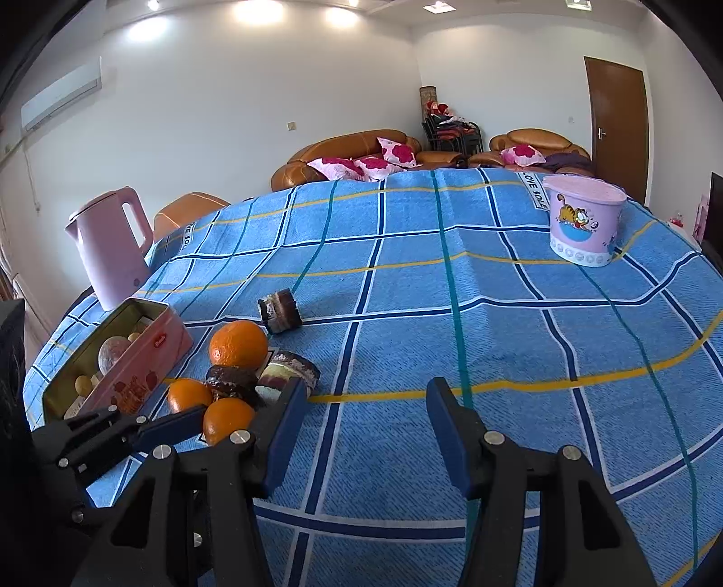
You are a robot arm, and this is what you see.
(1) Work out whether the point at (x=538, y=109) or the point at (x=497, y=229) is the more distant one.
Solution: The point at (x=538, y=109).
(2) Need to know if the point at (x=506, y=310) is further from the camera than the point at (x=382, y=148).
Solution: No.
(3) Tell me: the point at (x=344, y=384) or the point at (x=220, y=411), which is nearer the camera?
Solution: The point at (x=220, y=411).
(4) How far away does the point at (x=555, y=166) sit from the point where this was shot?
Solution: 2222mm.
(5) Estimate the distance that separates the point at (x=555, y=166) and the point at (x=497, y=229).
Solution: 3112mm.
(6) Straight-line distance, the point at (x=382, y=148) to the point at (x=220, y=411)?
Solution: 3165mm.
(7) Can you estimate how far the point at (x=506, y=310) is from the point at (x=538, y=109)?
Solution: 4110mm.
